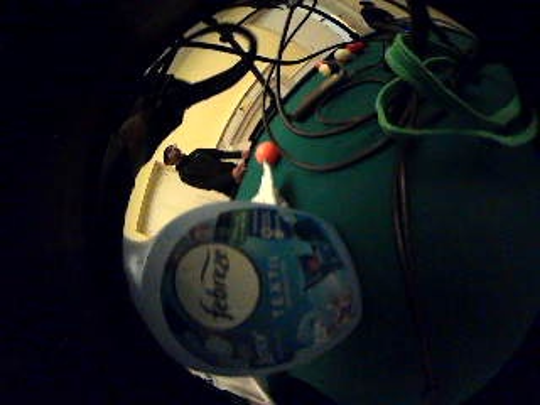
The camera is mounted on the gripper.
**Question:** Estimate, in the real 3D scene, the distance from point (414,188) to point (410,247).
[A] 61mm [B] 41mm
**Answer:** [B] 41mm

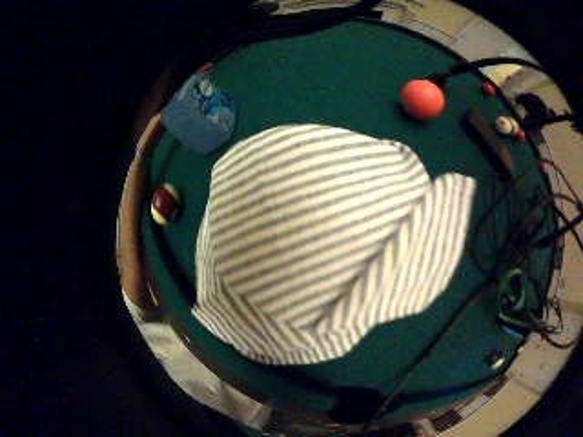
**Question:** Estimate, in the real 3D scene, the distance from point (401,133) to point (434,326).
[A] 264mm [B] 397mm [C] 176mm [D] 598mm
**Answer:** [A] 264mm

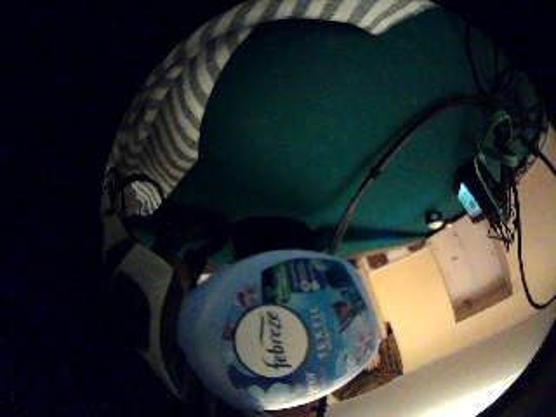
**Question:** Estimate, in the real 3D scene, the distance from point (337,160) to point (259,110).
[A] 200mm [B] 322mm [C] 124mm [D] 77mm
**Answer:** [D] 77mm

